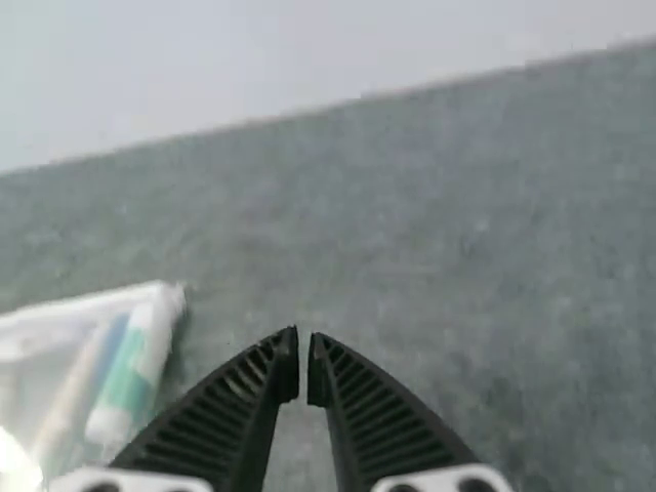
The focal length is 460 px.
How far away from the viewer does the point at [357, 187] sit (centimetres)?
Approximately 33 centimetres.

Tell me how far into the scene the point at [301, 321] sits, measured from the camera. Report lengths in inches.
Close to 10 inches.

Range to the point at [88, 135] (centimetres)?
43 centimetres or so.

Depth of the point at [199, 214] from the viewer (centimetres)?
About 34 centimetres.

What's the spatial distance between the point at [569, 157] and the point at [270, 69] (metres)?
Around 0.25 metres, point to point.

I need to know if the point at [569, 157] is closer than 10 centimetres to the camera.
nope

